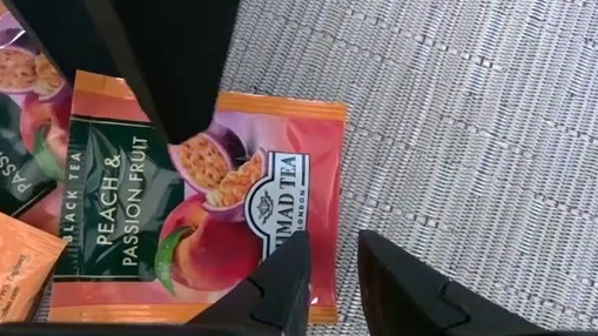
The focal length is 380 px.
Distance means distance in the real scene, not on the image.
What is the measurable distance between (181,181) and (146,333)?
0.072 metres

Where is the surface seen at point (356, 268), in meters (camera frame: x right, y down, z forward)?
(0.017, 0.029, 0.110)

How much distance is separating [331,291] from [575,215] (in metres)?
0.079

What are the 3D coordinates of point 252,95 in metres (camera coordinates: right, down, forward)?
(-0.013, -0.020, 0.108)

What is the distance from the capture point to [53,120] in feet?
0.332

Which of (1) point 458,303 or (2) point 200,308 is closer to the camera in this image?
(1) point 458,303

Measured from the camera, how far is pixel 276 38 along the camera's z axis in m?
0.113

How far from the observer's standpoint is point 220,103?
10.7 centimetres

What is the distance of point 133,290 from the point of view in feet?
0.328

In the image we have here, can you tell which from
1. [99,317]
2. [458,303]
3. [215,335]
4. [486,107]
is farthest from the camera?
[486,107]

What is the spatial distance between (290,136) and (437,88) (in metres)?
0.048

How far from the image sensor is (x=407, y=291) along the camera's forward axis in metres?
0.068

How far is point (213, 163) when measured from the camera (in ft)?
0.344

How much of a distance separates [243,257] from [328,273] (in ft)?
0.080

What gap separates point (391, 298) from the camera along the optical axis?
0.246ft

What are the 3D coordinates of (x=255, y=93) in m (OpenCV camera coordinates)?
(-0.013, -0.022, 0.111)

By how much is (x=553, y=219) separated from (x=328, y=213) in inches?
2.78

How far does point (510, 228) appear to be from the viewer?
0.381ft

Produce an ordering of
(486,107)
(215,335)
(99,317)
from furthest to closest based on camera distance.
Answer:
(486,107), (99,317), (215,335)

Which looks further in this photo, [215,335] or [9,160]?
[9,160]

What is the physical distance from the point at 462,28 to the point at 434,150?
39 millimetres

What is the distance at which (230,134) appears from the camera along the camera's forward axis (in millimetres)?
106

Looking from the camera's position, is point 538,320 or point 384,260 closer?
point 384,260
